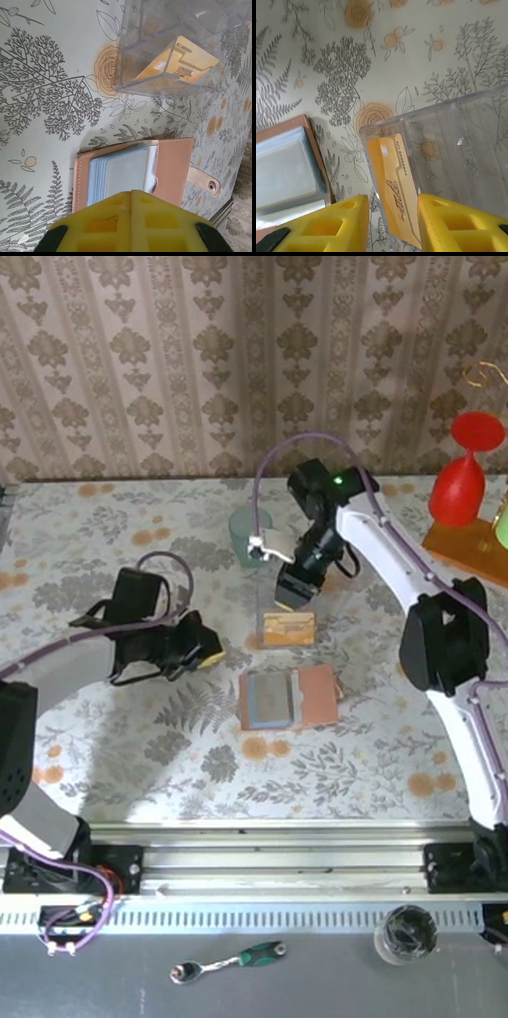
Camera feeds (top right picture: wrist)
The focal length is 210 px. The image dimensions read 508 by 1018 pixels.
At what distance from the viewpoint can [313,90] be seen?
0.688ft

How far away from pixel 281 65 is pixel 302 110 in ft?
0.177

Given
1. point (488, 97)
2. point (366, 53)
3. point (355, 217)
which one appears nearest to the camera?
point (355, 217)

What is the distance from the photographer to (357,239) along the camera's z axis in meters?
0.066

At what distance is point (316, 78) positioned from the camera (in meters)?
0.209

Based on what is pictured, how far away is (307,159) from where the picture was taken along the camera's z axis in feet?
0.650

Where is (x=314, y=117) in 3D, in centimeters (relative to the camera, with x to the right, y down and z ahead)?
(-6.8, -0.9, 21.0)

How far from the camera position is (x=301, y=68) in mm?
213

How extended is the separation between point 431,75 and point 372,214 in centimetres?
13.9

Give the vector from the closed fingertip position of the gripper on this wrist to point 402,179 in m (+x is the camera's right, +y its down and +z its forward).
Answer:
(0.009, 0.003, 0.055)

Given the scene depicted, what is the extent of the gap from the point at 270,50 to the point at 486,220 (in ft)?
0.814

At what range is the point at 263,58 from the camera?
22.6cm

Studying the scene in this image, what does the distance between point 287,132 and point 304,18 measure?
11.7 centimetres

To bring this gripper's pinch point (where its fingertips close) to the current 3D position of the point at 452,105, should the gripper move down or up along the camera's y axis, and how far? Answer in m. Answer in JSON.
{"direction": "up", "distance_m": 0.053}

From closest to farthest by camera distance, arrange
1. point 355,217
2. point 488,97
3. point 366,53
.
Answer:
point 355,217 → point 488,97 → point 366,53

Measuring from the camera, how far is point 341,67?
201 mm

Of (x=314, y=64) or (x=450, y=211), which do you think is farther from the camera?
(x=314, y=64)

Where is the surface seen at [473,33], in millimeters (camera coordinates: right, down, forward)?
(76, -77, 166)

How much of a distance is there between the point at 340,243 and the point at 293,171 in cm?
16.5

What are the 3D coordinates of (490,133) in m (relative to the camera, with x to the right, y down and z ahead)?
(0.090, 0.006, 0.164)

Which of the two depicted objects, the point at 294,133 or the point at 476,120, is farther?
the point at 294,133

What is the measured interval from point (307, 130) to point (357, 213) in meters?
0.152

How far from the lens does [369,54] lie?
19.2 centimetres

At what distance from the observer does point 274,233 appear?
62 millimetres

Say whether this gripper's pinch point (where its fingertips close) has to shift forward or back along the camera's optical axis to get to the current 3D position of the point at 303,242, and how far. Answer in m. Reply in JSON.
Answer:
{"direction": "back", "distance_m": 0.034}

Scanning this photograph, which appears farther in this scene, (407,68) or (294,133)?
(294,133)

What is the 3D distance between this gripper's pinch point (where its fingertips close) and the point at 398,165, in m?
0.056
